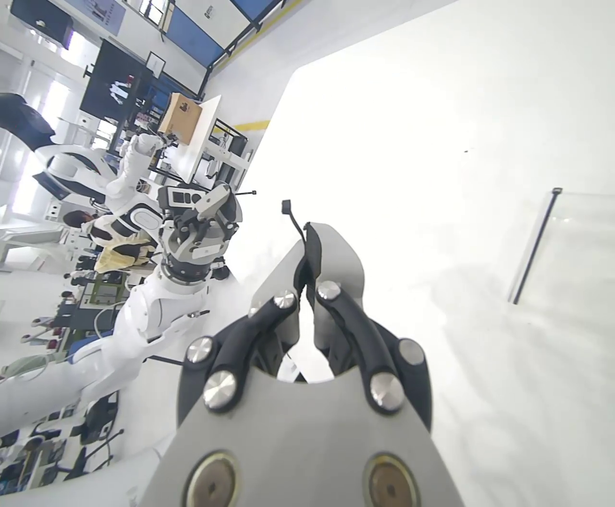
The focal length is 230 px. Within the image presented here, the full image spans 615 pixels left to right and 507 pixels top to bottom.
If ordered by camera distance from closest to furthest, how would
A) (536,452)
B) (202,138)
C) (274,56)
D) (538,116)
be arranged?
1. (536,452)
2. (538,116)
3. (202,138)
4. (274,56)

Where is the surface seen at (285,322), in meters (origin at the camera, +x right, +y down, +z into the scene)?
(-0.009, 0.028, 0.076)

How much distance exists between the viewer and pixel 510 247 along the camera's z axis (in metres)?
0.21

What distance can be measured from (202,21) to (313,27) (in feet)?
8.63

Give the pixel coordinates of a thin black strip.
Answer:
(245, 194)

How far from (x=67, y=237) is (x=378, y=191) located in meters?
6.12

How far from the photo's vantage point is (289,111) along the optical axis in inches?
22.81

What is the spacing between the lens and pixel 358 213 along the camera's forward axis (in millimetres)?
339

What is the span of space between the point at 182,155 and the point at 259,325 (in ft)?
6.62

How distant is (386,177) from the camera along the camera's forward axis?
320mm

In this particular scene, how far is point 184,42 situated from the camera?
12.780ft

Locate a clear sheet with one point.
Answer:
[575, 248]

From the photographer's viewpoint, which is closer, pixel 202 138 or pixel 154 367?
pixel 202 138

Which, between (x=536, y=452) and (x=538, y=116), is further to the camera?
(x=538, y=116)

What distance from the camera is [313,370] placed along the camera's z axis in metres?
0.32

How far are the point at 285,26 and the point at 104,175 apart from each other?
2.48 metres

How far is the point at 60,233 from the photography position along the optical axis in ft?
13.41

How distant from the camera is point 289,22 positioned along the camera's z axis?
7.664 ft

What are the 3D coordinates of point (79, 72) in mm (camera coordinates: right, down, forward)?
(-3947, -2845, 3582)

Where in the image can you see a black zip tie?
(288, 211)
